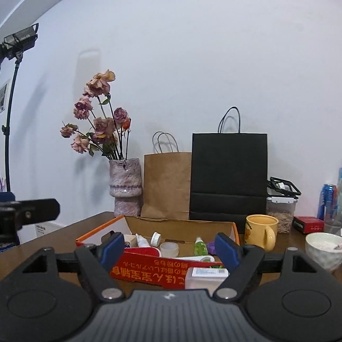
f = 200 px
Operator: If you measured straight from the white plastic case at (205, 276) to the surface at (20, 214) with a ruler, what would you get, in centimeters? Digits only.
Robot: 25.4
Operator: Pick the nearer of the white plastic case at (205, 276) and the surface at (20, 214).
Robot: surface at (20, 214)
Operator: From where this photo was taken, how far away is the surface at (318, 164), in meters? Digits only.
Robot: 0.585
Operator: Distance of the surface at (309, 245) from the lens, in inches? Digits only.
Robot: 12.5
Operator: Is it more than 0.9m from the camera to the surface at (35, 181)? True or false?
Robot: true
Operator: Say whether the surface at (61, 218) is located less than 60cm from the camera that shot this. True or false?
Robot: false
